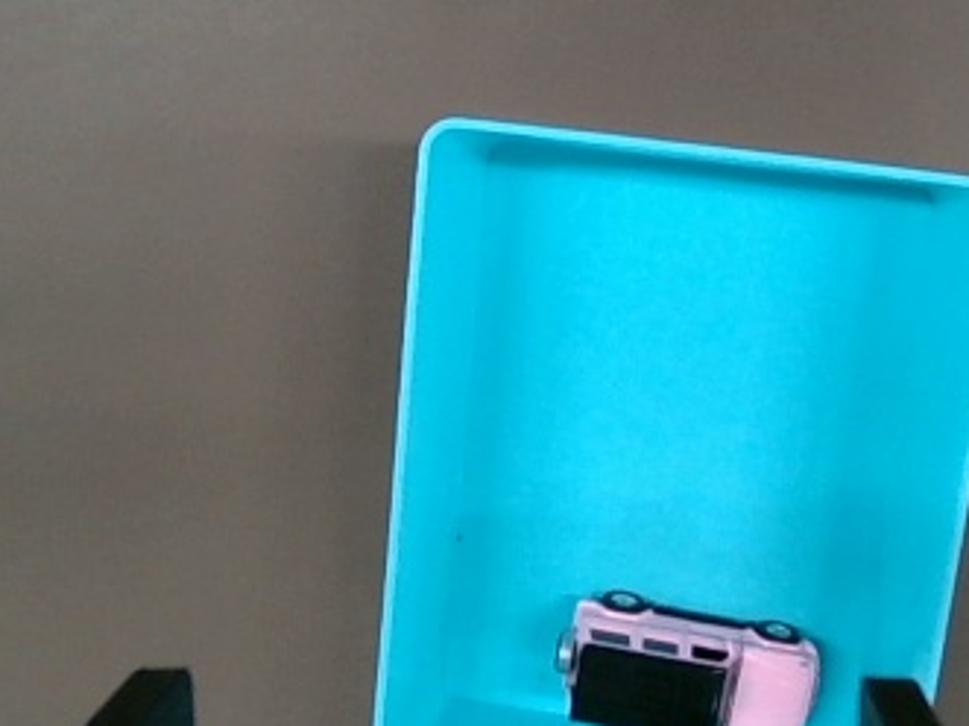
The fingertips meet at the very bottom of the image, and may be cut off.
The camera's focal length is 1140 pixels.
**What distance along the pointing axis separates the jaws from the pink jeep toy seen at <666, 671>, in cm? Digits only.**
35.5

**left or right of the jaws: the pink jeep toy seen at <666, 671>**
right

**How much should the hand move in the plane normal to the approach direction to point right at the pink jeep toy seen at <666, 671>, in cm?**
4.1 right / 16.4 down

